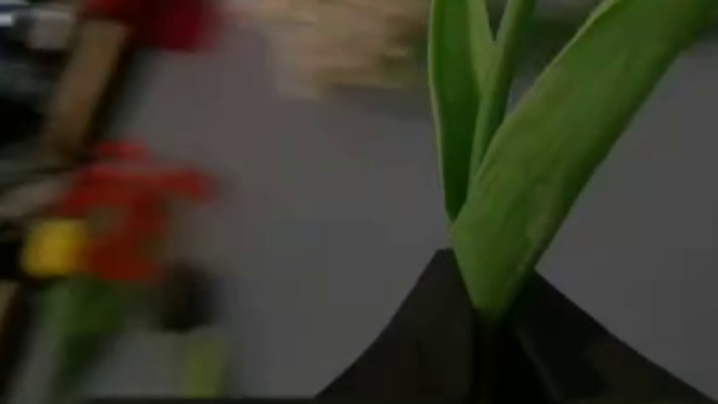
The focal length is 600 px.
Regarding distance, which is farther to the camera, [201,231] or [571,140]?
[201,231]

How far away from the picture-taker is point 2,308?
625 mm

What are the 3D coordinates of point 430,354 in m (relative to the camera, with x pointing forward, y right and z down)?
(0.068, 0.008, 0.017)

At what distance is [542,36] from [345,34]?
113 millimetres

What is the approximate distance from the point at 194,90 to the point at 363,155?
238mm

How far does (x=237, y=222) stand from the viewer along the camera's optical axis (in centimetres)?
41.1

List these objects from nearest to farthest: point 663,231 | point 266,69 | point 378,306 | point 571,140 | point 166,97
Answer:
1. point 571,140
2. point 663,231
3. point 378,306
4. point 266,69
5. point 166,97

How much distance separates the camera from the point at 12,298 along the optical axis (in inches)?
24.47

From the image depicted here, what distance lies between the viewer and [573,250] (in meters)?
0.23

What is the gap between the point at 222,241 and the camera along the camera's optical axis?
41.8cm

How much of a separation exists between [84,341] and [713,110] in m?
0.46

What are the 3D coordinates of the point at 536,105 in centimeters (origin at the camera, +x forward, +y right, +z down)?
(8.2, 2.5, -1.4)

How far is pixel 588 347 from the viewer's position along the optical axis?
0.07m

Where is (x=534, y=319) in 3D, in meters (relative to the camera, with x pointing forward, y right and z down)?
(0.077, 0.023, 0.015)

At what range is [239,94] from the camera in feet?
1.51

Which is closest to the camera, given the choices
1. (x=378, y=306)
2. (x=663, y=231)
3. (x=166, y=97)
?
(x=663, y=231)

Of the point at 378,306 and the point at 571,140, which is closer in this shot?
the point at 571,140

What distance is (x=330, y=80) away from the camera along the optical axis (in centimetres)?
36.5

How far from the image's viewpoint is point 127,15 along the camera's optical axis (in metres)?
0.47

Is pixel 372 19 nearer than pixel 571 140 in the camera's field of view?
No

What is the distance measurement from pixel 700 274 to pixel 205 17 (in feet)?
1.40

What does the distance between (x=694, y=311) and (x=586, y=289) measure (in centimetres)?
4.0

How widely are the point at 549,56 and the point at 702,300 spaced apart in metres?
0.12
